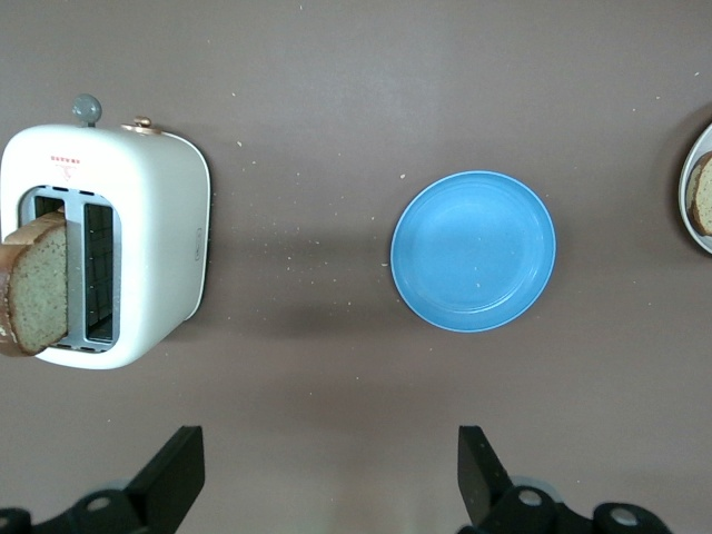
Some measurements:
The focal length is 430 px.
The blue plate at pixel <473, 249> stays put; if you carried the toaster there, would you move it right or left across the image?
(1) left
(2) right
(2)
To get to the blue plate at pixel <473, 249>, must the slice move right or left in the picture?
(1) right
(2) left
(1)
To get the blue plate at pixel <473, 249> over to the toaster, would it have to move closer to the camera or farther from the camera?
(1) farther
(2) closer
(2)
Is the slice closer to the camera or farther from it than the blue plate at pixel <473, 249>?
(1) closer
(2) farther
(1)
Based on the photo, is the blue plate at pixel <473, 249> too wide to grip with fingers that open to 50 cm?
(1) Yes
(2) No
(2)
